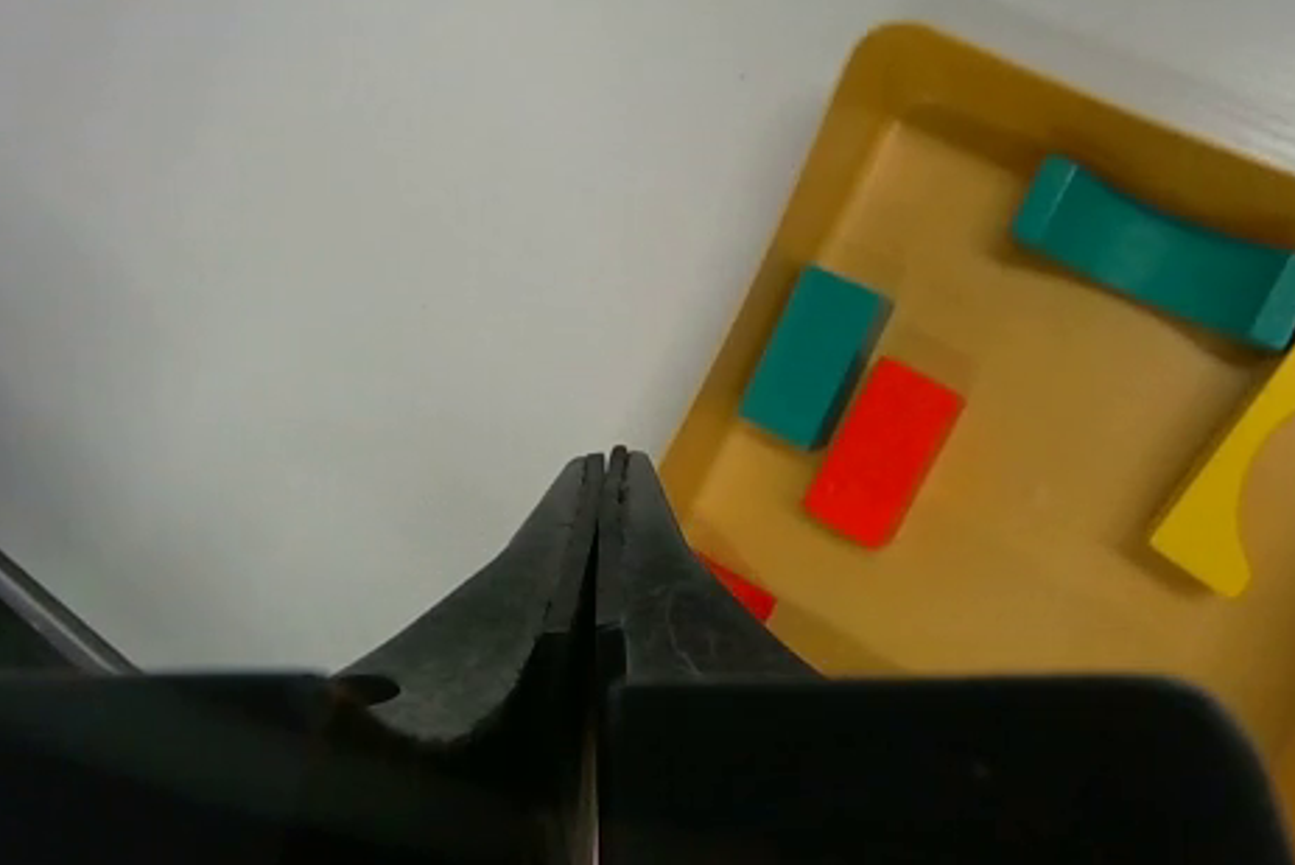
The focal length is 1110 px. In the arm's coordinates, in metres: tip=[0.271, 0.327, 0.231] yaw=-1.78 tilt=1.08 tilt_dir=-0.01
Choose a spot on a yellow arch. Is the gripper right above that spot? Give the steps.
Yellow arch: at (1209, 530)
Where the gripper would land: (863, 497)
Offset right in the image ≈ 0.090 m
Offset up in the image ≈ -0.010 m
Image right, in the arm's axes = (cos(yaw), sin(yaw)) = (cos(-1.78), sin(-1.78)) = (-0.208, -0.978)
Image up, in the arm's axes = (-sin(yaw), cos(yaw)) = (0.978, -0.208)
Move = offset right × image right + offset up × image up = 0.090 × (-0.208, -0.978) + (-0.010) × (0.978, -0.208) = (-0.028, -0.086) m
Target = tip + move = (0.271, 0.327) + (-0.028, -0.086) = (0.243, 0.241) m
Length of the move = √((-0.028)² + (-0.086)²) = 0.090 m
Lined up (within 0.02 m)? 0.090 ≥ 0.02, so no
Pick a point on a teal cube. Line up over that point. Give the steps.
Teal cube: at (815, 351)
Where the gripper would land: (863, 497)
Offset right in the image ≈ -0.011 m
Offset up in the image ≈ 0.043 m
Image right, in the arm's axes = (cos(yaw), sin(yaw)) = (cos(-1.78), sin(-1.78)) = (-0.208, -0.978)
Image up, in the arm's axes = (-sin(yaw), cos(yaw)) = (0.978, -0.208)
Move = offset right × image right + offset up × image up = -0.011 × (-0.208, -0.978) + 0.043 × (0.978, -0.208) = (0.044, 0.002) m
Target = tip + move = (0.271, 0.327) + (0.044, 0.002) = (0.315, 0.329) m
Length of the move = √(0.044² + 0.002²) = 0.044 m
Lined up before the move (within 0.02 m)? 0.044 ≥ 0.02, so no
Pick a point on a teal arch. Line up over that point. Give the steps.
Teal arch: at (1159, 250)
Where the gripper would land: (863, 497)
Offset right in the image ≈ 0.084 m
Offset up in the image ≈ 0.066 m
Image right, in the arm's axes = (cos(yaw), sin(yaw)) = (cos(-1.78), sin(-1.78)) = (-0.208, -0.978)
Image up, in the arm's axes = (-sin(yaw), cos(yaw)) = (0.978, -0.208)
Move = offset right × image right + offset up × image up = 0.084 × (-0.208, -0.978) + 0.066 × (0.978, -0.208) = (0.047, -0.096) m
Target = tip + move = (0.271, 0.327) + (0.047, -0.096) = (0.318, 0.231) m
Length of the move = √(0.047² + (-0.096)²) = 0.107 m
Lined up before the move (within 0.02 m)? 0.107 ≥ 0.02, so no
